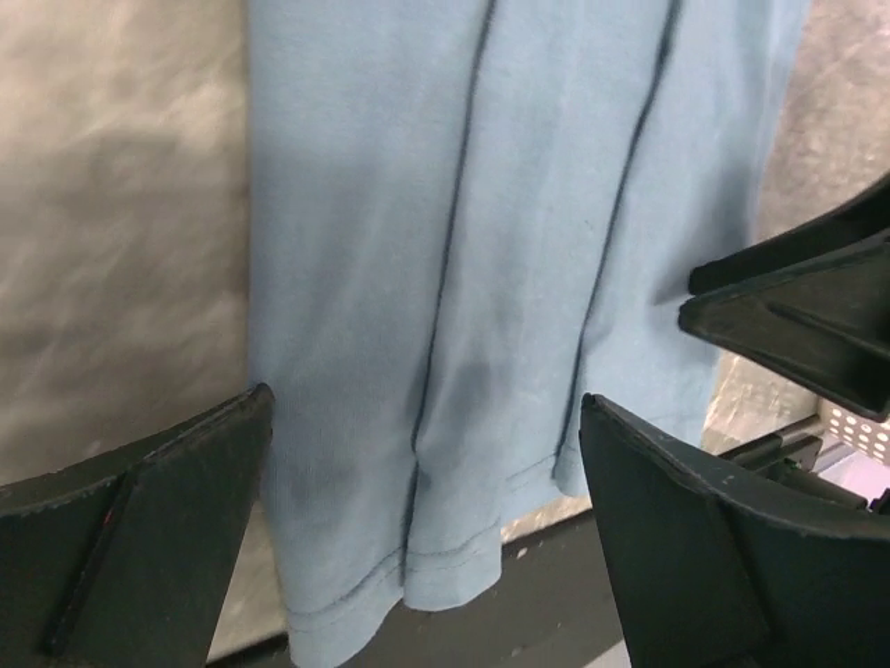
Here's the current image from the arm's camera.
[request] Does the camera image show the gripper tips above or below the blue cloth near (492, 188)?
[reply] Below
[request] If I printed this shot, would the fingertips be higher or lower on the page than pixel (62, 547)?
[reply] Higher
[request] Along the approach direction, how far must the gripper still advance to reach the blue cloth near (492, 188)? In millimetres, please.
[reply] 67
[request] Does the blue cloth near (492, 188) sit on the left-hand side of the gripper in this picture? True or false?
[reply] False
